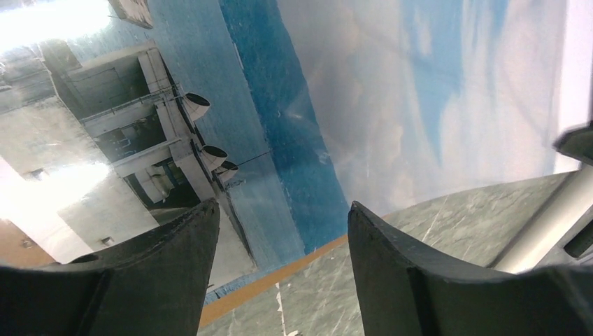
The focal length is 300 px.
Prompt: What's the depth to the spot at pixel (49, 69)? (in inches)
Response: Roughly 4.1 in from the viewpoint.

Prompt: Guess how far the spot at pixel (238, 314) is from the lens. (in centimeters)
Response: Roughly 20.9 cm.

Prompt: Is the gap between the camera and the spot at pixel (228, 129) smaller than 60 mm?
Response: no

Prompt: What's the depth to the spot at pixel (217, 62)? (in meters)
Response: Its depth is about 0.123 m.

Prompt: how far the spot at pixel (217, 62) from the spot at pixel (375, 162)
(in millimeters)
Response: They're about 108 mm apart.

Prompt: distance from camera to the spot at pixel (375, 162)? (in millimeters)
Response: 183 mm, roughly.

